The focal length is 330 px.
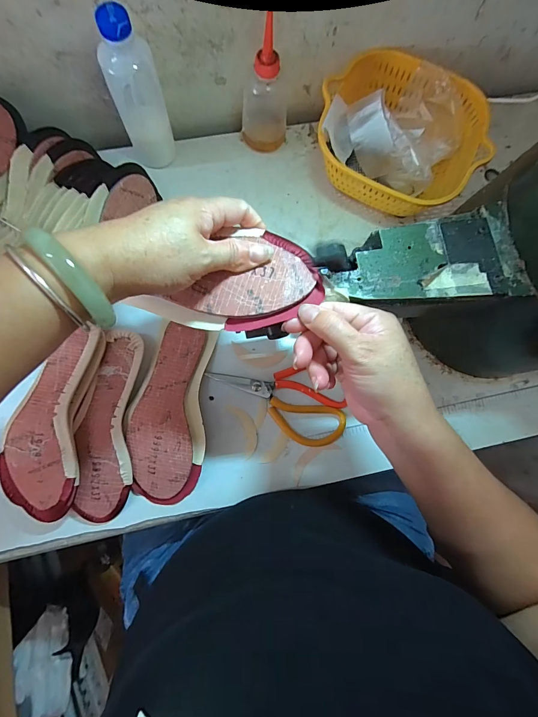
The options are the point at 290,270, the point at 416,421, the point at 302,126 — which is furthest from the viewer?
the point at 302,126

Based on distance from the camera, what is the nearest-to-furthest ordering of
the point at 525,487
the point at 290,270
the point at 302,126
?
the point at 290,270, the point at 302,126, the point at 525,487

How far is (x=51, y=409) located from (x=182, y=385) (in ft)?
0.469

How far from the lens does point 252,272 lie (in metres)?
0.265

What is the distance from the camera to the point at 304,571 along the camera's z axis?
298 mm

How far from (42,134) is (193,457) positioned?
0.440m

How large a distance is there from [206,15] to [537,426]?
0.658 meters

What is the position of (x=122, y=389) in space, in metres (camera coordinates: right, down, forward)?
(-0.181, 0.038, 0.411)

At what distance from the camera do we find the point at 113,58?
358 mm

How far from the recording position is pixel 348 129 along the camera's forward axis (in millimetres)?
435

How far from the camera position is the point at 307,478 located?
43.2 centimetres

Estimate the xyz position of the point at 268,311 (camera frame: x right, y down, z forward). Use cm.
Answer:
(-0.1, -3.7, 26.2)

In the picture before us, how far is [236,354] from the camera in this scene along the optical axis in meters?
0.447

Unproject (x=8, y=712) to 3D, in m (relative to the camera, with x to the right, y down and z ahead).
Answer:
(-0.379, 0.514, 0.484)

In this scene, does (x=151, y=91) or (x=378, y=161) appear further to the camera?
(x=378, y=161)

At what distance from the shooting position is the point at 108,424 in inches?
15.55

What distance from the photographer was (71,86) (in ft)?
1.376

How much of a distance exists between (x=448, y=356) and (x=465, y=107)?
0.347 meters

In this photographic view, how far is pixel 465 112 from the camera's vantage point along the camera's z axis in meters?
0.465

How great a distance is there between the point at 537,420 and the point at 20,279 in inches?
23.33

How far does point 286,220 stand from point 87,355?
1.070 feet

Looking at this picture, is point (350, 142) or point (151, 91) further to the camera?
point (350, 142)
